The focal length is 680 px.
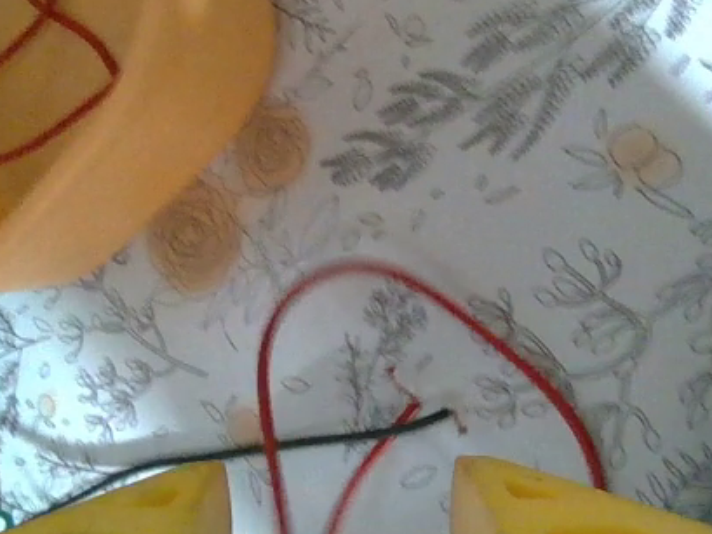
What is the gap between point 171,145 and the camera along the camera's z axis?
7.07 inches

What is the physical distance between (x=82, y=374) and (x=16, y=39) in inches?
5.22

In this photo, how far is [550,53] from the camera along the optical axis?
17.0 centimetres

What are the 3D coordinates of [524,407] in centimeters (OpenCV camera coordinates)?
(4.3, 3.6, 17.5)

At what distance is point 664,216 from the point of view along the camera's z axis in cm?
15.9

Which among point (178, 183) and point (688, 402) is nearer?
point (688, 402)

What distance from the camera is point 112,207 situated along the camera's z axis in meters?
0.190

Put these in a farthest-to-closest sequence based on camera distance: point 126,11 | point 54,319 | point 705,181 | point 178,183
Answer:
point 54,319 → point 126,11 → point 178,183 → point 705,181

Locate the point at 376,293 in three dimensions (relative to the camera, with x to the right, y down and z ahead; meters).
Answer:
(0.006, 0.007, 0.193)

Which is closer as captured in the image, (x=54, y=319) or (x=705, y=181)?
(x=705, y=181)

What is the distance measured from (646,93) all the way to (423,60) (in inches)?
2.29

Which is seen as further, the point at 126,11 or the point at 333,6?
the point at 126,11

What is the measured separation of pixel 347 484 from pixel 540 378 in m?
0.065

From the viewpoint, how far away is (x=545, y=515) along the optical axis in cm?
7.5

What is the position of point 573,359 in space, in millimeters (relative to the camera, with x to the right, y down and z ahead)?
(53, 22, 170)

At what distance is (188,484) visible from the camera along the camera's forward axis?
83 mm

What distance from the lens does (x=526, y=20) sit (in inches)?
6.78

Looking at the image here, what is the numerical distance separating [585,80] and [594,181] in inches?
0.99

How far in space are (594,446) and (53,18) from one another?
235 millimetres

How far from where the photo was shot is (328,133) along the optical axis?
0.654 ft

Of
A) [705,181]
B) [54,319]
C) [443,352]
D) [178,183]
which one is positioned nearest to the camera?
[705,181]

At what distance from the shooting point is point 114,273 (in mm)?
240

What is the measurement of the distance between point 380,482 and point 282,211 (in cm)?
8.4
